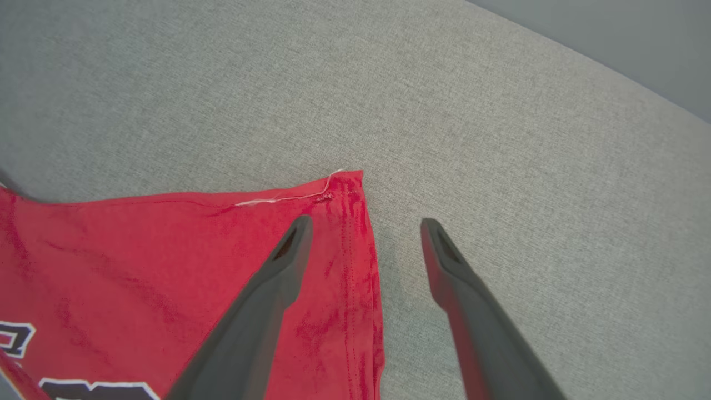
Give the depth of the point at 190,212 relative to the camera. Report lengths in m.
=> About 0.19 metres from the camera.
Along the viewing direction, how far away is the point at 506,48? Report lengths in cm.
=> I'd estimate 23 centimetres.
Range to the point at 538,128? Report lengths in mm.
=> Maybe 210 millimetres.
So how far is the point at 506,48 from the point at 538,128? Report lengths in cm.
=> I'd say 8 centimetres.
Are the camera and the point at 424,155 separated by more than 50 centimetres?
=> No.
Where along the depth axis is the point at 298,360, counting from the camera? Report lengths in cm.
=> Around 18 centimetres.
